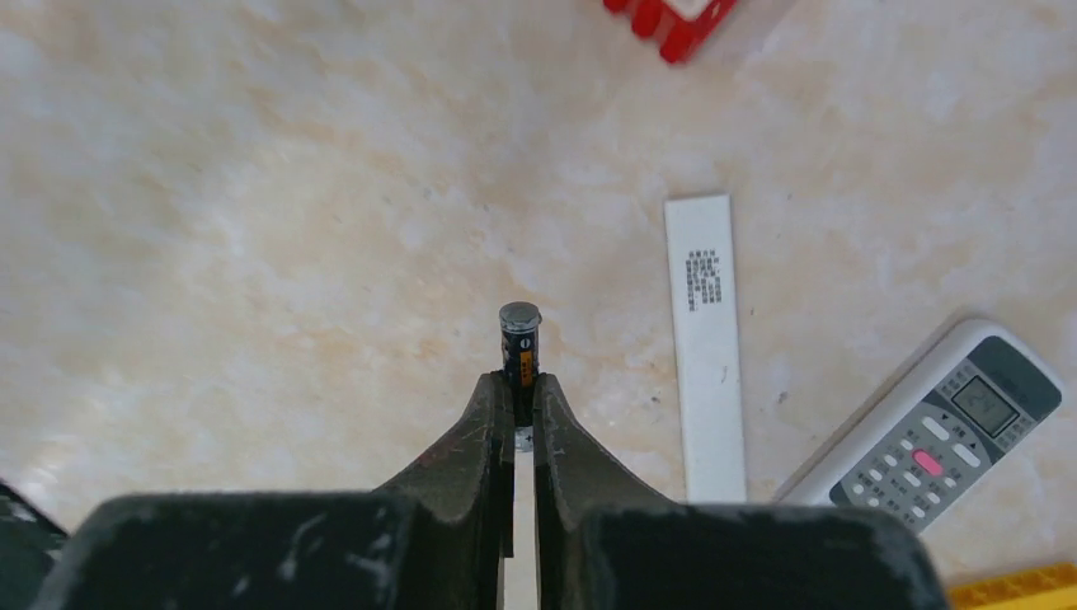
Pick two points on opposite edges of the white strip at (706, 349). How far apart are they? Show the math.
Physical size ≈ 2.8 cm
Endpoints: (676, 351), (737, 348)
Apparent size = √((737 - 676)² + (351 - 348)²) = 61 px
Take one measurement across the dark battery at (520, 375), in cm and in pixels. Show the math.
Physical size ≈ 3.1 cm
Endpoints: (520, 301), (520, 427)
Apparent size = 427 - 301 = 126 px
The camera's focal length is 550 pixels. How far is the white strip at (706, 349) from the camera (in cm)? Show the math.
Distance = focal length · physical size / apparent size = 550 · 2.8 / 61 = 25.2 cm
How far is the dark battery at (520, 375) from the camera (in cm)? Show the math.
Distance = focal length · physical size / apparent size = 550 · 3.1 / 126 = 13.5 cm
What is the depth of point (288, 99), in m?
0.252
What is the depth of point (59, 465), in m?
0.284
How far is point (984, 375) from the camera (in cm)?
23.8
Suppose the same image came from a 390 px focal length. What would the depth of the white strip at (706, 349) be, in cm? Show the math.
Distance = focal length · physical size / apparent size = 390 · 2.8 / 61 = 17.9 cm
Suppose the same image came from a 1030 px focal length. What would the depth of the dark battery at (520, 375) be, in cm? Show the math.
Distance = focal length · physical size / apparent size = 1030 · 3.1 / 126 = 25.3 cm
